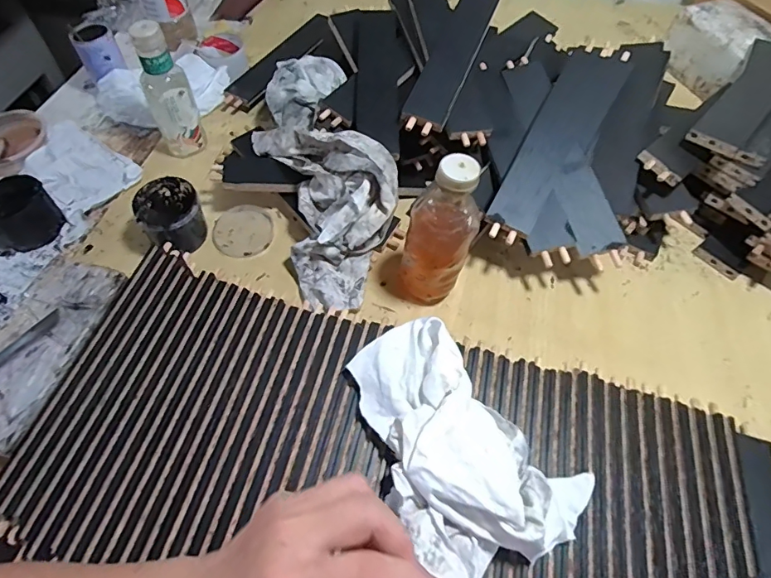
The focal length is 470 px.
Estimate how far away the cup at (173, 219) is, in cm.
62.1
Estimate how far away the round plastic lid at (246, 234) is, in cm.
64.9
